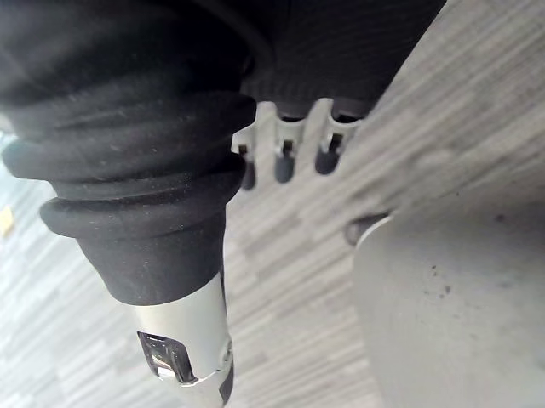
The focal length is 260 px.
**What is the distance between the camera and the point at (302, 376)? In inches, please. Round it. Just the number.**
23

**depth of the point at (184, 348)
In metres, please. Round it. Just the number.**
0.07

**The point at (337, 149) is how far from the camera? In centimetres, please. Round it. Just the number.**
18

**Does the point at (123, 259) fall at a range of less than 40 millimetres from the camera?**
Nope.

